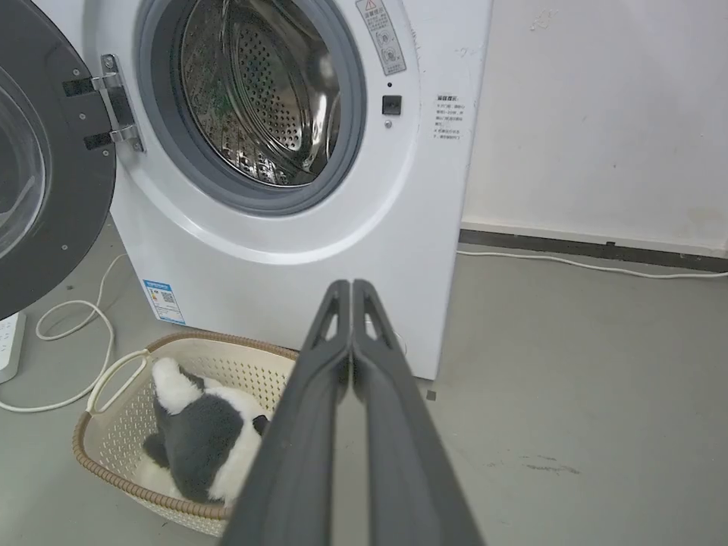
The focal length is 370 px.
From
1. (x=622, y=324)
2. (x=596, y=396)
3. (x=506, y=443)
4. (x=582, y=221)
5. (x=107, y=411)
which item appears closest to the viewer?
(x=107, y=411)

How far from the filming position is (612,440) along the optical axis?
0.61 m

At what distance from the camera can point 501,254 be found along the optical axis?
1057mm

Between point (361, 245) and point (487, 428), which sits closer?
point (361, 245)

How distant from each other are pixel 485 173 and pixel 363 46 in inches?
25.38

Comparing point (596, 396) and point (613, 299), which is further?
point (613, 299)

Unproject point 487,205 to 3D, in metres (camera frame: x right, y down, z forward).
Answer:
(0.331, -0.183, 1.025)

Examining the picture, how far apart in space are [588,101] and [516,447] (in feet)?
2.41

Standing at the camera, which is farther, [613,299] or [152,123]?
[613,299]

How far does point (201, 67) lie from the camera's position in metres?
0.59

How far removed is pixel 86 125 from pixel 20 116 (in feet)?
0.26

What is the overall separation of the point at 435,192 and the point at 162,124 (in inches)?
16.39

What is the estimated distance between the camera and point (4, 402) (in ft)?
2.16

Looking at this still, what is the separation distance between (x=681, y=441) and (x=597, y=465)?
0.16 m

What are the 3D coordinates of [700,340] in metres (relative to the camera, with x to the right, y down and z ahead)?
(0.687, 0.139, 0.777)

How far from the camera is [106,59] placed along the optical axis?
1.633 feet

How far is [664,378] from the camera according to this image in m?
0.70

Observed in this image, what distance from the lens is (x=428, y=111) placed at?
41.5cm

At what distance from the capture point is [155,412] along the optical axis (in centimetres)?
56.4

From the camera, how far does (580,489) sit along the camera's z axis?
549 mm

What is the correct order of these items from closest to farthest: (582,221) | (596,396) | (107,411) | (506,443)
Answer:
(107,411)
(506,443)
(596,396)
(582,221)

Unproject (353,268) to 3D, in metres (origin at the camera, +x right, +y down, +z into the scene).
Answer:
(-0.017, -0.008, 0.567)

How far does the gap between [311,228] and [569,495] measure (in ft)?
1.77
